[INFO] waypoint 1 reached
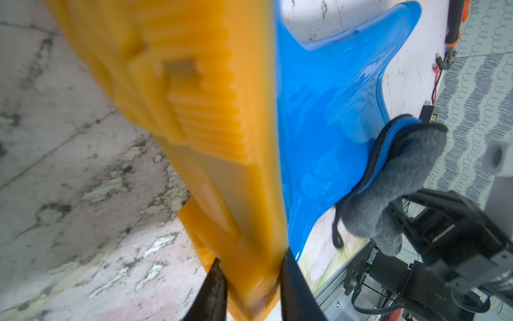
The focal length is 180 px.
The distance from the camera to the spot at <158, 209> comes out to 0.097 metres.
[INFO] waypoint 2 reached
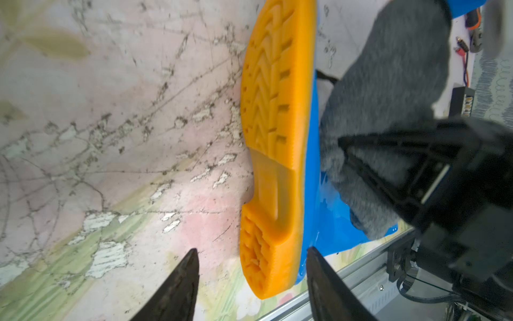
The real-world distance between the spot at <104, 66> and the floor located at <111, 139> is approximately 0.047 metres.
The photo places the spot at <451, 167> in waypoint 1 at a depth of 0.495 metres.
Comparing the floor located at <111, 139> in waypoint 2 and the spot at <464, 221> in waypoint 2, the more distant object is the floor located at <111, 139> in waypoint 2.
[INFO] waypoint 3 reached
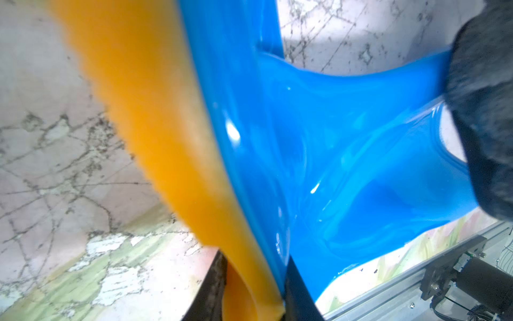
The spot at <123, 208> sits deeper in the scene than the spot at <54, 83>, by 0.024 metres.
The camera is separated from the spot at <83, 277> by 0.102 metres.
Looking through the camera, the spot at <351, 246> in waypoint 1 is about 0.315 metres away.
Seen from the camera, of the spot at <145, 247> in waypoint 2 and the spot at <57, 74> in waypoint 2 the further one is the spot at <145, 247> in waypoint 2.
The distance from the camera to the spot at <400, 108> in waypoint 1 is 0.307 metres.
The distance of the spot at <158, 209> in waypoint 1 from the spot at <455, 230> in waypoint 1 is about 0.274 metres.
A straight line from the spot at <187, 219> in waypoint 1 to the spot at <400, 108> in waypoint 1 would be 0.373 metres long.
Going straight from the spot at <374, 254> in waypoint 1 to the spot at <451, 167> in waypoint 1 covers 0.350 metres.
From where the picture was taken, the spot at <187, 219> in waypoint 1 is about 0.099 metres away.
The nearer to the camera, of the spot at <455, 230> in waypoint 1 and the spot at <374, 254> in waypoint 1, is the spot at <455, 230> in waypoint 1.
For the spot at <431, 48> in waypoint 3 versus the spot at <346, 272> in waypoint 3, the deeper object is the spot at <346, 272> in waypoint 3.
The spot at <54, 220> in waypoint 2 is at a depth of 0.122 metres.
